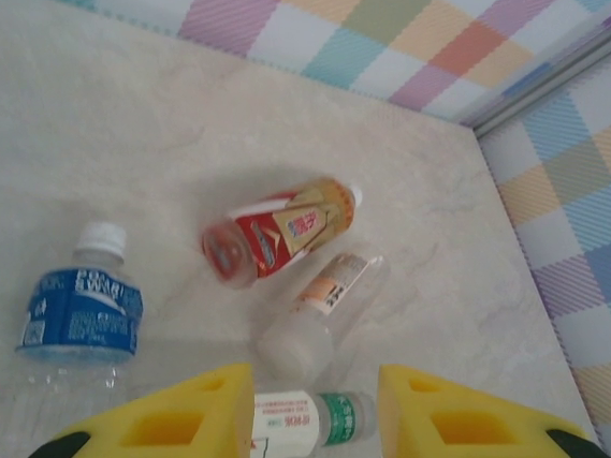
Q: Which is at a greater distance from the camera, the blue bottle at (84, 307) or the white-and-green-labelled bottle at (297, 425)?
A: the white-and-green-labelled bottle
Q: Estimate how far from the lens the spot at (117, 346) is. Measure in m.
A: around 0.254 meters
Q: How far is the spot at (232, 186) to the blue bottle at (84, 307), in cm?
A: around 20.6 centimeters
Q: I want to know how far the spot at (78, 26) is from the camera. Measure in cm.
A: around 39.9 centimeters
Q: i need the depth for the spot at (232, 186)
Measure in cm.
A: around 42.6 centimeters
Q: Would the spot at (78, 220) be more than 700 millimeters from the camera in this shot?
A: no
